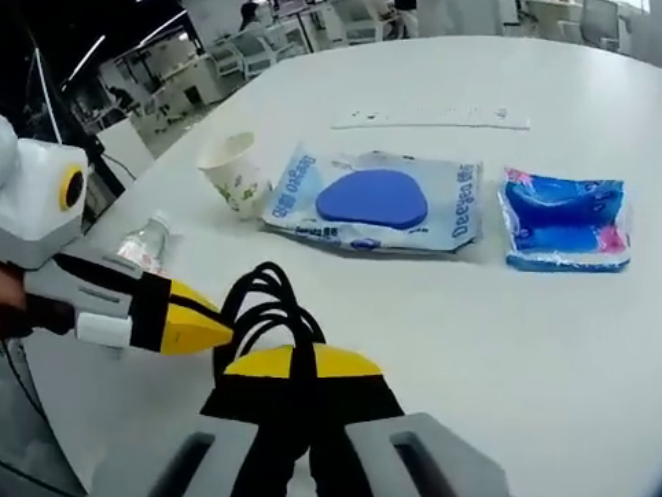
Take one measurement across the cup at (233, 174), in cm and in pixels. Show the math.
Physical size ≈ 9.4 cm
Opposite edges: (222, 140), (247, 217)
Size in pixels = sqrt((247 - 222)^2 + (217 - 140)^2) = 81 px
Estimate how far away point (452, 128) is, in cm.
32.6
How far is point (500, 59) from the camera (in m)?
0.46
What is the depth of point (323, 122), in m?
0.45
